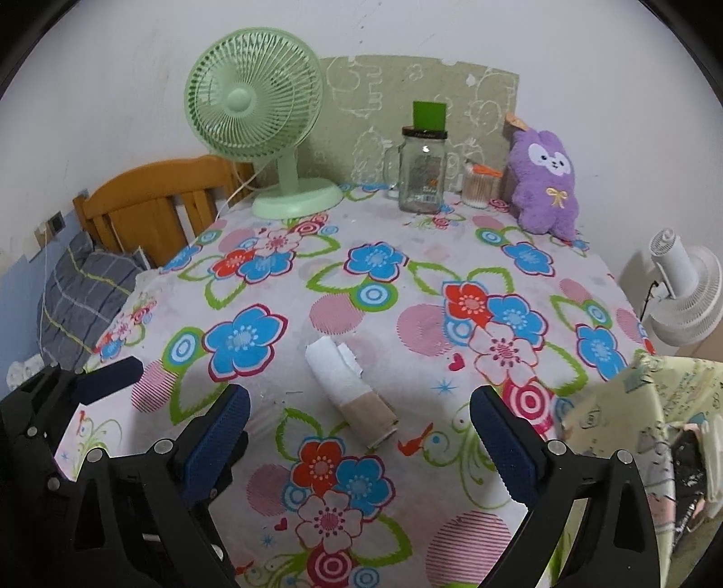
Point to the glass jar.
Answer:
[423,174]

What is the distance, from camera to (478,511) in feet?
0.429

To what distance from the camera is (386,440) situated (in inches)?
6.87

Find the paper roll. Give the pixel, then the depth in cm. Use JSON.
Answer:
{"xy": [350, 391], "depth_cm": 18.7}

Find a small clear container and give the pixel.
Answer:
(479, 187)

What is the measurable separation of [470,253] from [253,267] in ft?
0.917

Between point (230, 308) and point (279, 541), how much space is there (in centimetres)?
23.0

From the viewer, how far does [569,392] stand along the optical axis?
184 millimetres

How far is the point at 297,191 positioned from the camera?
463 mm

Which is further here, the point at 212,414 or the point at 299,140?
the point at 299,140

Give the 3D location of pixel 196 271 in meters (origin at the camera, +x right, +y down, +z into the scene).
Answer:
(-0.225, -0.053, 0.335)

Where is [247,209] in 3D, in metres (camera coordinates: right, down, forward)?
(-0.214, -0.193, 0.479)

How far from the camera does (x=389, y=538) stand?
12.4cm

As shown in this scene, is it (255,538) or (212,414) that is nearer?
(212,414)

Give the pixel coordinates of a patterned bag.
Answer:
[633, 407]

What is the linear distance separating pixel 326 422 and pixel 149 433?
0.156 metres

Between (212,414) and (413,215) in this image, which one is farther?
(413,215)

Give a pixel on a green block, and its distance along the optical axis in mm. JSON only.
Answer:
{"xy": [429, 115], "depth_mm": 324}

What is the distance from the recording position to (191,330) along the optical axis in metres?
0.253

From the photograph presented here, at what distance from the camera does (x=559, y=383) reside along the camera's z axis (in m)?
0.192

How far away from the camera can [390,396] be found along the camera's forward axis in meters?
0.200

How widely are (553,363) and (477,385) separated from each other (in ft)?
0.284
